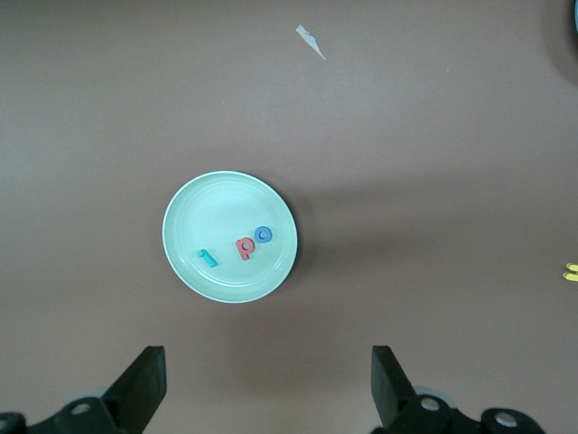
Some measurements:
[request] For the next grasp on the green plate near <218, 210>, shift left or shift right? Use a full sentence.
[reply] To center on the green plate, the arm must translate left.
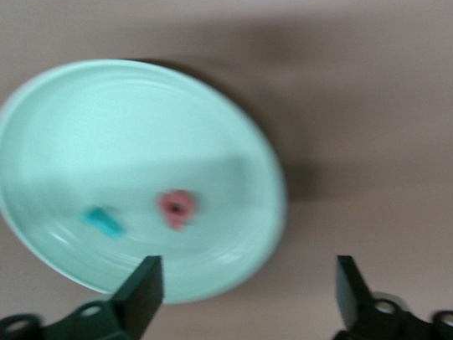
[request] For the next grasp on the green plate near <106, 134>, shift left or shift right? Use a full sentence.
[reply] To center on the green plate, the arm must translate left.
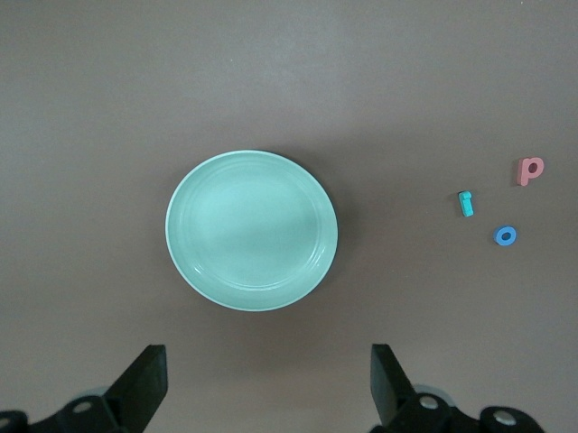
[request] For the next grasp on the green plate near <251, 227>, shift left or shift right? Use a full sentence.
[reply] To center on the green plate, the arm must translate left.
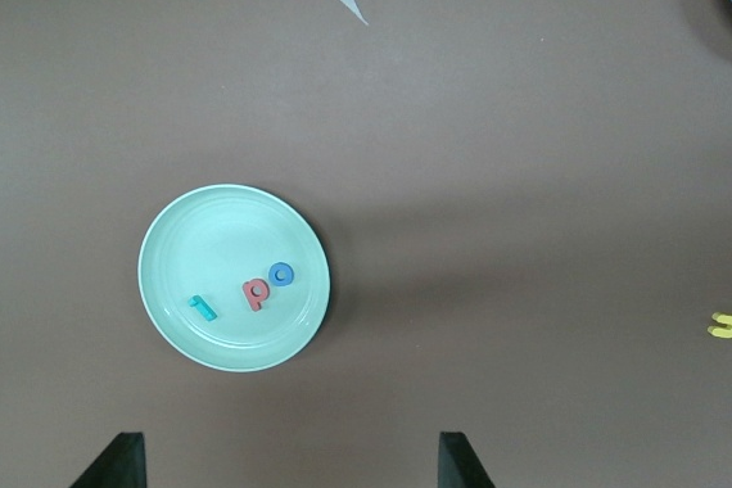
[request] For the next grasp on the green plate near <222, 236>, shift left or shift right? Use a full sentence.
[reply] To center on the green plate near <222, 236>, the arm must translate left.
